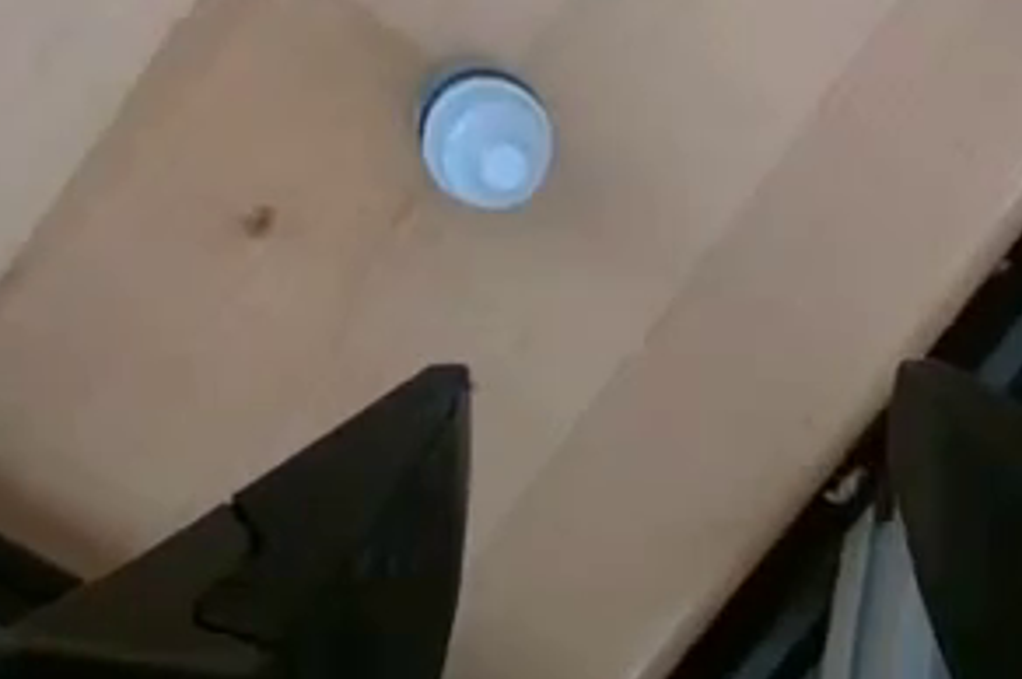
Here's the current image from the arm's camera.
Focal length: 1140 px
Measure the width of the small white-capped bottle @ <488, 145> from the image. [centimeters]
1.9 cm

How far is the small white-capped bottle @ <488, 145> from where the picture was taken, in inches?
6.1 in

